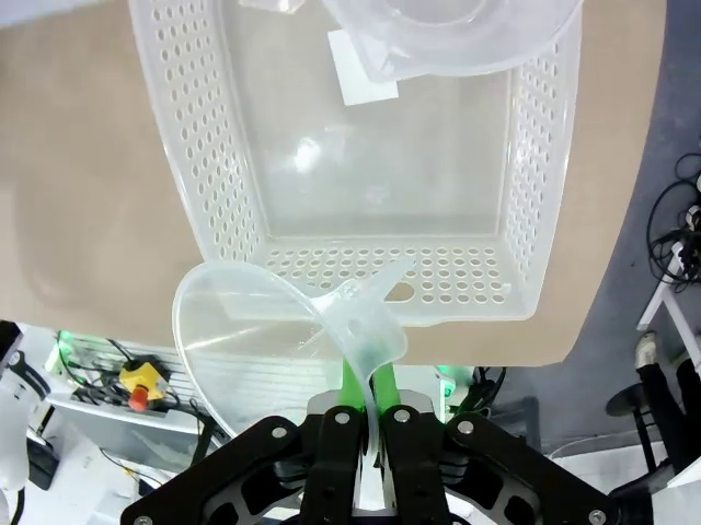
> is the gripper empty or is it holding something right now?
it's holding a clear plastic funnel between its green-tipped fingers.
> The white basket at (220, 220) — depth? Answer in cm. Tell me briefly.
Looks like 25.2 cm.
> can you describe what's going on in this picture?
a black robot gripper with bright green fingertips has hold of a see-through funnel next to a white basket full of holes. a translucent round plastic piece and a small white square are at the far end of the basket. around the table you can see cables, a yellow box with a red button, and part of someone's legs off to the right.
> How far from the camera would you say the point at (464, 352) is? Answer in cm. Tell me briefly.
Looks like 38.6 cm.
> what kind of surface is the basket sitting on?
it's on a plain light brown tabletop with a rounded corner.
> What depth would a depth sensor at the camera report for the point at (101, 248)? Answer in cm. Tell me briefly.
About 35.8 cm from the camera.
